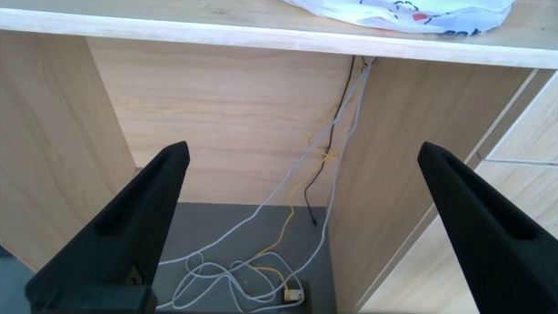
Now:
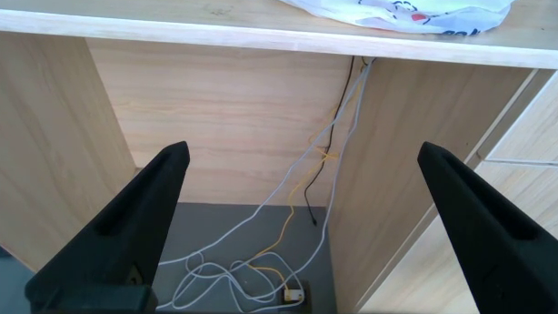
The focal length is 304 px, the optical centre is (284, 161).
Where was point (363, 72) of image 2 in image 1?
[363, 72]
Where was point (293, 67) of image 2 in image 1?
[293, 67]
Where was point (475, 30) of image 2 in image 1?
[476, 30]
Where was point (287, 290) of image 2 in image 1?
[287, 290]
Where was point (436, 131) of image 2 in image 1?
[437, 131]
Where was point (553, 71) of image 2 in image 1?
[554, 71]
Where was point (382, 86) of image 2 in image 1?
[382, 86]
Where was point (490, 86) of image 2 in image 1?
[490, 86]
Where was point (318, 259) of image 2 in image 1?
[318, 259]
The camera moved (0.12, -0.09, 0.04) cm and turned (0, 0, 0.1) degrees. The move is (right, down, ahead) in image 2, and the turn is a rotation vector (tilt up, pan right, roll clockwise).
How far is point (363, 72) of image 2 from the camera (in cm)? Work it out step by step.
Match in image 1: (363, 72)
Lens distortion: small
Without the rotation = (363, 72) rotated by (0, 0, -0.1) degrees = (363, 72)
Parallax in x = 363 − 363 = 0 px, too small to triangulate
Depth ≈ 72.7 cm
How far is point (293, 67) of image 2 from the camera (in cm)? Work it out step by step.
Match in image 1: (293, 67)
Lens distortion: small
Without the rotation = (293, 67) rotated by (0, 0, -0.1) degrees = (293, 67)
Parallax in x = 293 − 293 = 0 px, too small to triangulate
Depth ≈ 73.1 cm
